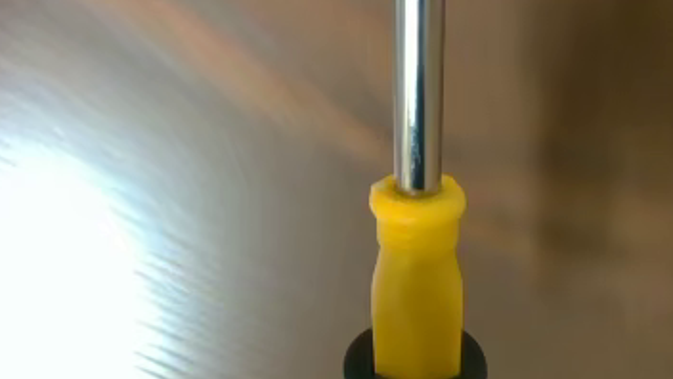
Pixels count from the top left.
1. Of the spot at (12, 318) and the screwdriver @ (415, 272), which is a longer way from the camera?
the spot at (12, 318)
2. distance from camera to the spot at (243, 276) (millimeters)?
205 mm
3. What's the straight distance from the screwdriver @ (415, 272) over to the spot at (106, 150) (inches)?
5.6 in
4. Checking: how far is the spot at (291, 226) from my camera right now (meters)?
0.201 m
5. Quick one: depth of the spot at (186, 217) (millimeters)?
201 mm
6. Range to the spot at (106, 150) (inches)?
7.7 in
